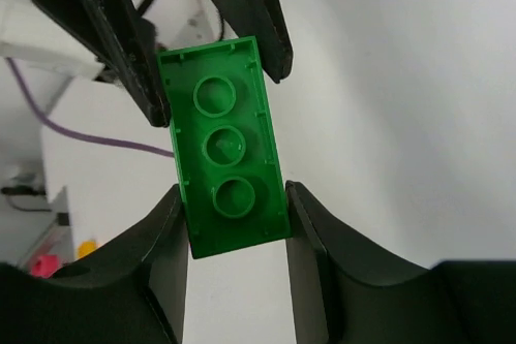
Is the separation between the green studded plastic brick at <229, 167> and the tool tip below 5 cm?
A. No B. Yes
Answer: B.
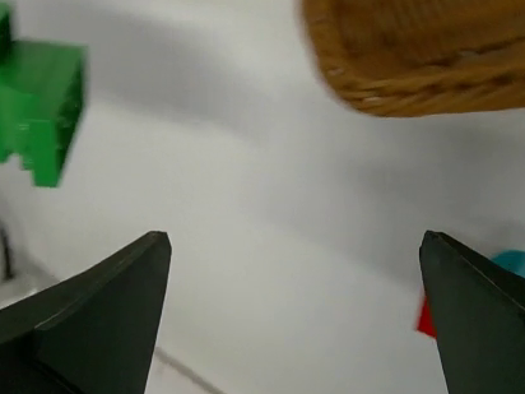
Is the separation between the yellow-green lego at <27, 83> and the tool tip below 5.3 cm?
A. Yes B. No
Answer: B.
